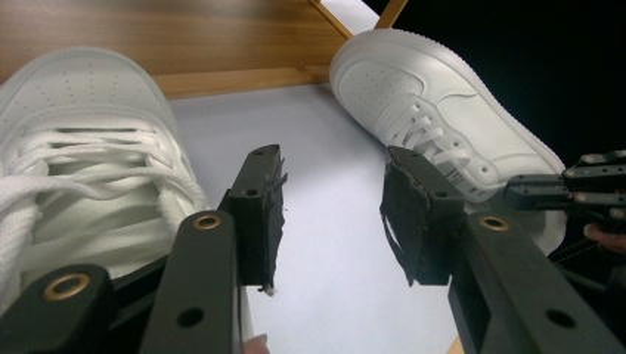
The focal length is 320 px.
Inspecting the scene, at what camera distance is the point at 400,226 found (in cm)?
9.7

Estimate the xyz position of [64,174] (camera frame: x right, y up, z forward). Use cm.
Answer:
(-9.1, 0.1, 11.6)

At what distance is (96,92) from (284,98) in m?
0.194

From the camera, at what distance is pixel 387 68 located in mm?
296

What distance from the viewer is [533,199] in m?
0.249

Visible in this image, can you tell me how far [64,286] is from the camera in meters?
0.057

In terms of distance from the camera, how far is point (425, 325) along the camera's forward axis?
0.235 metres

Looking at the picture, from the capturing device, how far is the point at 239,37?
360 millimetres

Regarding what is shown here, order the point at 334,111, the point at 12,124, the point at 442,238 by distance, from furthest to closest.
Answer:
the point at 334,111, the point at 12,124, the point at 442,238

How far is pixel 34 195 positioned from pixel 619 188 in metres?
0.357

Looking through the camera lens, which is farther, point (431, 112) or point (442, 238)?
point (431, 112)

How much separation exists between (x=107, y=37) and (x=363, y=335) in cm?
31.2

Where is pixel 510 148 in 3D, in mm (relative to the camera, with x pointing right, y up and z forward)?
(172, 25, 279)

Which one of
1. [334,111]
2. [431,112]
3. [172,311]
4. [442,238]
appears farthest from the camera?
[334,111]

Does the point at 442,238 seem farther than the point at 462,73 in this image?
No

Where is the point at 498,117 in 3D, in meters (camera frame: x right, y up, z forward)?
(0.172, 0.056, 0.296)

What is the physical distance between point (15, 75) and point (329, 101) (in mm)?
268

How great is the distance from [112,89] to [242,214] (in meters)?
0.138

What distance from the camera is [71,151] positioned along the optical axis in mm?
118

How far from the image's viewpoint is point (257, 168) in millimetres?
95

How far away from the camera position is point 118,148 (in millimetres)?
127

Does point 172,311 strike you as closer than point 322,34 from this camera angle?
Yes
